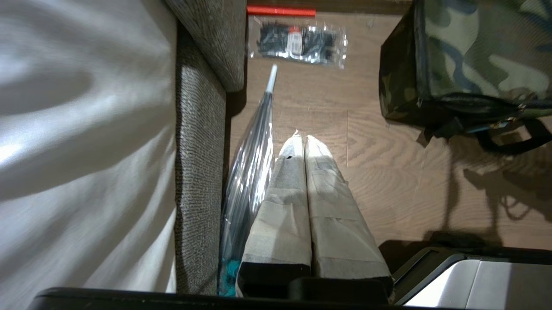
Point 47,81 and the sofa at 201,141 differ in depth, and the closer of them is point 47,81.
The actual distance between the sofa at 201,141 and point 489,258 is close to 41.0 centimetres.
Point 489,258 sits 36.0 centimetres from the camera.
